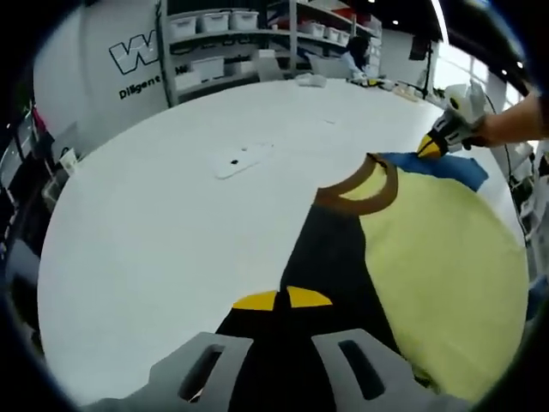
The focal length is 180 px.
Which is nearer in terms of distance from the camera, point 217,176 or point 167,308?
point 167,308

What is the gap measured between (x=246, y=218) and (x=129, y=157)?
1.115ft

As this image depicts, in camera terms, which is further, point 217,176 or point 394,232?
point 217,176

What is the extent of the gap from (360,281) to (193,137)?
0.35m

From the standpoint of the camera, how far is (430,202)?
0.18 metres

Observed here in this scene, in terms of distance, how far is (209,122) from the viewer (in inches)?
14.45

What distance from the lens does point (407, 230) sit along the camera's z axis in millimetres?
150

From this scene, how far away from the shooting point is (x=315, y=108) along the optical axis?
416 mm

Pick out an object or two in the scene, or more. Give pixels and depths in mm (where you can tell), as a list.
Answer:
- white table [171, 223]: 168 mm
- windows [459, 69]
- black sleeve [330, 257]: 133 mm

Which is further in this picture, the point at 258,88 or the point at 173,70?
the point at 173,70

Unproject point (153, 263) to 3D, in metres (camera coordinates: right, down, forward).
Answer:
(-0.116, 0.054, 0.135)

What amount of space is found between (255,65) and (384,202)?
2.14 m

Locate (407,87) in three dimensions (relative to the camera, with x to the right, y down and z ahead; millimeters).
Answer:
(1131, -1033, 1043)

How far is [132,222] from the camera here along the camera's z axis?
168 millimetres

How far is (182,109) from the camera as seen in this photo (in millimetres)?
509

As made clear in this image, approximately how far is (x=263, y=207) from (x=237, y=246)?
50mm

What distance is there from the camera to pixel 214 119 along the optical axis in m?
0.38

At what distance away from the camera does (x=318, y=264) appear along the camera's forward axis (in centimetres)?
13.0
